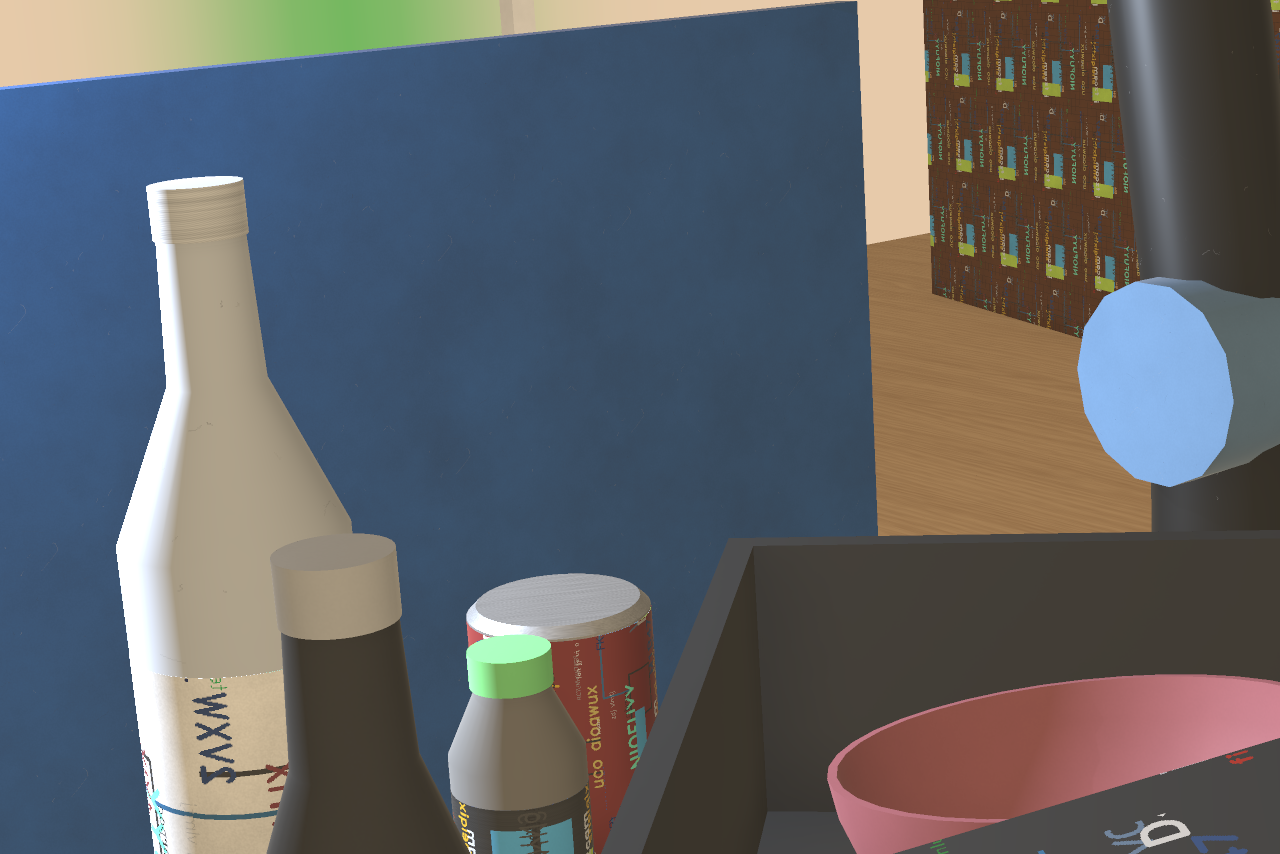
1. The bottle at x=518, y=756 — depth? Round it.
~74 centimetres
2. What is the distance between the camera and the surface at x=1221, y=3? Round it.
~86 centimetres
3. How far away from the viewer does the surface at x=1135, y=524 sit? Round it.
~363 centimetres
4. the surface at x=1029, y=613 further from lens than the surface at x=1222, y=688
yes
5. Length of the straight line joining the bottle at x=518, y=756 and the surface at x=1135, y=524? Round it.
~302 centimetres
